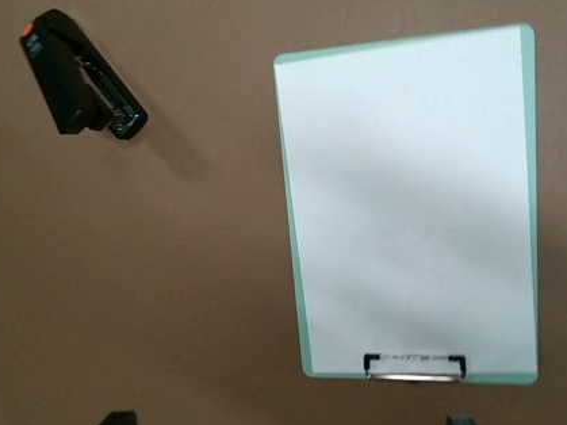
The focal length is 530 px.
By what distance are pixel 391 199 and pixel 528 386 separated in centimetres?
21.1

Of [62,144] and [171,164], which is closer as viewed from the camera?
[171,164]

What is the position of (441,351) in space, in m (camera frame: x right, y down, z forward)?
(0.147, 0.129, 0.468)

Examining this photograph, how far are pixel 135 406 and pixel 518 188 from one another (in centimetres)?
47.0

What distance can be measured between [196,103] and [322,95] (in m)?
0.126

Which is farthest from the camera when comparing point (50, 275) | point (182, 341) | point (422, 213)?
point (50, 275)

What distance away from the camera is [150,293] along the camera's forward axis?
56.8cm

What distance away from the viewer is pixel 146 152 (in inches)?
21.39

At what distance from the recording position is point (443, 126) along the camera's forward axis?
44.2 centimetres

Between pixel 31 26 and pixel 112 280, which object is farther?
pixel 112 280

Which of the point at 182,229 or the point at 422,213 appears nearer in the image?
the point at 422,213

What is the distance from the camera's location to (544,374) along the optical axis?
1.454ft

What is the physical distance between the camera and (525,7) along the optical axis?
0.409 meters

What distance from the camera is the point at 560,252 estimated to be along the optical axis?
425mm

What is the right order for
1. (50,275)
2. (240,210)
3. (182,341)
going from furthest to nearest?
(50,275) → (182,341) → (240,210)

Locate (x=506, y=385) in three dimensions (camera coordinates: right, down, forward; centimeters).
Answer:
(20.5, 15.8, 45.5)

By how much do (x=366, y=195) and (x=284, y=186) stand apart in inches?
3.09

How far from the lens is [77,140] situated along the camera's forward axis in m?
0.568

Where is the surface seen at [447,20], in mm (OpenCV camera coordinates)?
(136, -159, 431)

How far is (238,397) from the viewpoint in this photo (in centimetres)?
55.1

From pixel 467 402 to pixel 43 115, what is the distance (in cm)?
51.8

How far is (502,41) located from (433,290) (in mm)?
219

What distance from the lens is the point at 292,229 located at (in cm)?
50.2
